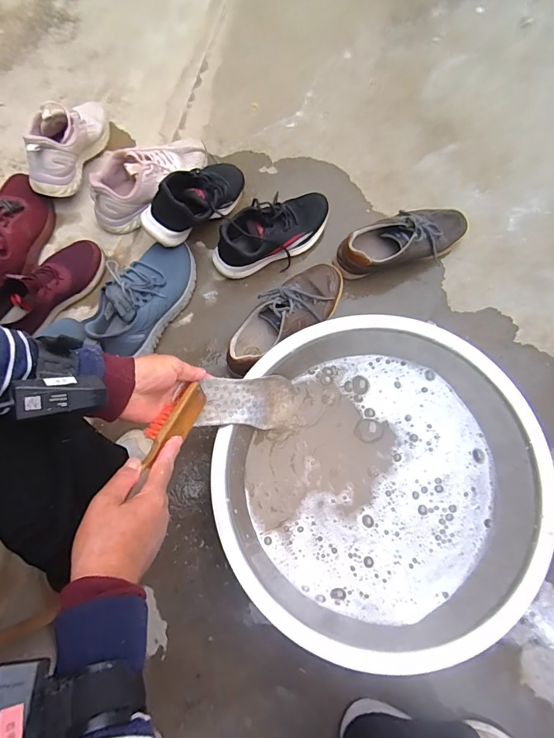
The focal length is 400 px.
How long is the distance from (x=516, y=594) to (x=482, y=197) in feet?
2.42

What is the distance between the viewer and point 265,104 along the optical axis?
2.878 feet

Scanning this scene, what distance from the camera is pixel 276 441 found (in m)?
0.63

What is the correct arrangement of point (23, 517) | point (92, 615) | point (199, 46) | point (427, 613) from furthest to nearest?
point (199, 46) > point (427, 613) > point (23, 517) > point (92, 615)

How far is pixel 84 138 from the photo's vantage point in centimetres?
75.8

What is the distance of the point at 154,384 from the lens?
429 mm

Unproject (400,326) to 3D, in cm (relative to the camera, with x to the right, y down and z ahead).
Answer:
(18.6, -6.5, 59.7)

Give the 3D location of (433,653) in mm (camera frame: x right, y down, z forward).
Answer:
(188, 342, 476)

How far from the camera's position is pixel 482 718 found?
566mm

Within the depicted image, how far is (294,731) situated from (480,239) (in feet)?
2.94

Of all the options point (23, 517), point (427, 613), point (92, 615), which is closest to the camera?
point (92, 615)

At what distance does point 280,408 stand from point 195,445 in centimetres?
16.3

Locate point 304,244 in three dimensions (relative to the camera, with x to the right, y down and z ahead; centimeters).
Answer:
(5.4, -24.3, 77.1)

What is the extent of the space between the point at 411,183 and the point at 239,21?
1.910 ft

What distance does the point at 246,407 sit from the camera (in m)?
0.56

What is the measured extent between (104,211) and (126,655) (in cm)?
70.4

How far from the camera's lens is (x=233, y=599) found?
60.4 cm

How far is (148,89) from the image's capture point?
2.948ft

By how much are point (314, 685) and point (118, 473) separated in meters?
0.45

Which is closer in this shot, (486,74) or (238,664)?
(238,664)

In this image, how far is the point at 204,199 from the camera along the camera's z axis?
69.8cm

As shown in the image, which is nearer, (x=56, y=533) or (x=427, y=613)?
(x=56, y=533)

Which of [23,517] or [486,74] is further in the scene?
[486,74]
